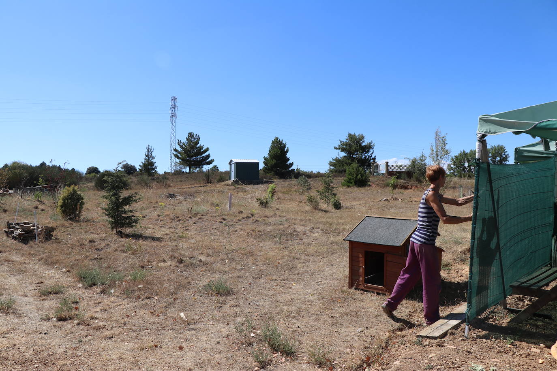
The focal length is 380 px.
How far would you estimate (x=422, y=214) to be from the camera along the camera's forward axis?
13.2 ft

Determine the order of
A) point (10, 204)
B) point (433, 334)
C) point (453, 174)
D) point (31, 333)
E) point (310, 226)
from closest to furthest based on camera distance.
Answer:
point (433, 334)
point (31, 333)
point (310, 226)
point (10, 204)
point (453, 174)

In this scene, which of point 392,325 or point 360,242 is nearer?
point 392,325

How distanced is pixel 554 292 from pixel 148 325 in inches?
181

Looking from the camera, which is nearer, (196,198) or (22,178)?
(196,198)

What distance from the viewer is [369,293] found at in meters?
5.75

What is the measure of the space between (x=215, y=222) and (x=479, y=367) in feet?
35.6

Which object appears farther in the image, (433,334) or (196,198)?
(196,198)

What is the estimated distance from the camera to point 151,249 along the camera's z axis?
364 inches

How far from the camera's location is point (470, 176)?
1485 inches

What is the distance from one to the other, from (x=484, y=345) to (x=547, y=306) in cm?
185

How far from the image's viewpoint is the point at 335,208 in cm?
1758

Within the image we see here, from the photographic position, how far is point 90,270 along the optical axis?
7.34 meters

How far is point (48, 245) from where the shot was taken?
9.63 metres

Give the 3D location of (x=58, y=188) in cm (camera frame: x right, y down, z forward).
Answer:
(-1166, 16, 2000)

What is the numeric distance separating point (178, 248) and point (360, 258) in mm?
5245

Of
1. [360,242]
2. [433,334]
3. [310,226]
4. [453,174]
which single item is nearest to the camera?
[433,334]

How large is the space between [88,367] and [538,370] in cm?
390

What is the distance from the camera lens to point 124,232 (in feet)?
37.9

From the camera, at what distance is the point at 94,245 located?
9.80 metres

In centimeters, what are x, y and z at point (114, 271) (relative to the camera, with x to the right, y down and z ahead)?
(-326, 170, 748)

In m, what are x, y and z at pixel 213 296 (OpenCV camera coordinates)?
(-1.03, 1.74, 5.90)

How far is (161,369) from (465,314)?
3042 mm
